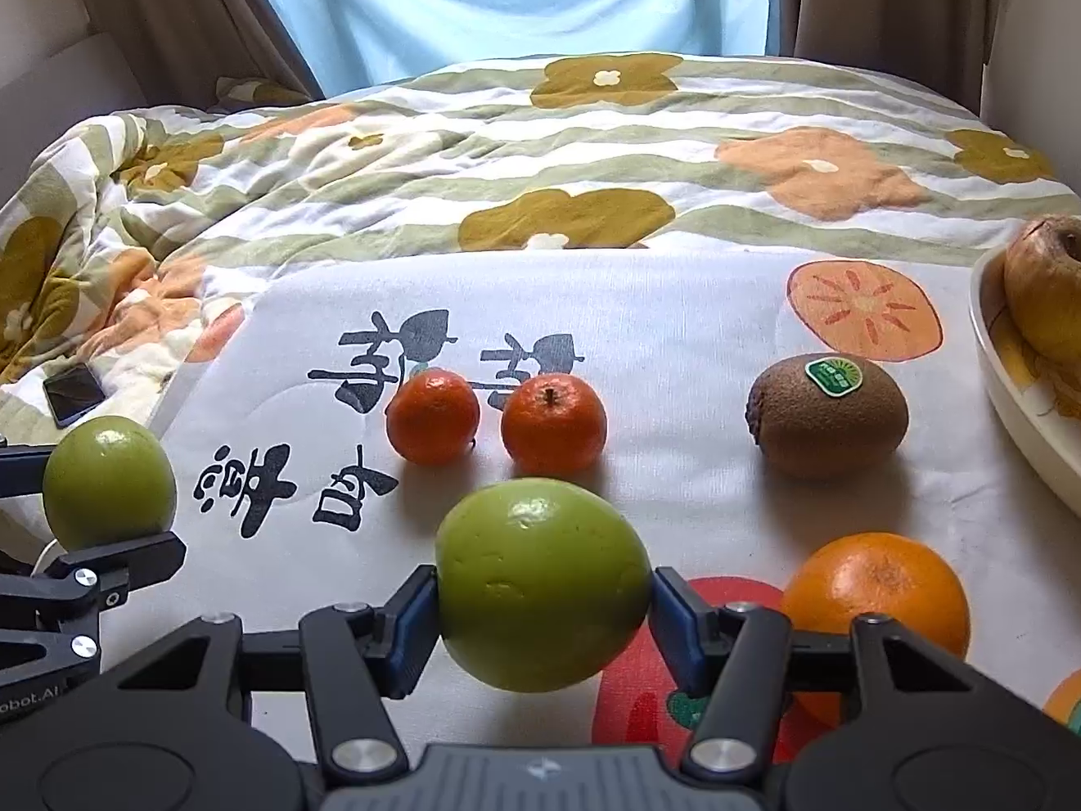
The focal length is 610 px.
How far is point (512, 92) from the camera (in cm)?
100.7
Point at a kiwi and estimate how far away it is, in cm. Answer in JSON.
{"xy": [827, 415], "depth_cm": 19.0}
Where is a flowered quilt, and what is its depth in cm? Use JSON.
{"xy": [453, 153], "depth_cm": 87.5}
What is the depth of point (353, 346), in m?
0.29
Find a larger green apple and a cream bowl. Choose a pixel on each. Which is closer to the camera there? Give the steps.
Larger green apple: at (543, 583), depth ~ 11.8 cm
Cream bowl: at (1059, 456), depth ~ 16.0 cm
Depths: 11.8 < 16.0
Answer: larger green apple
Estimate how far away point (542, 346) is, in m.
0.28
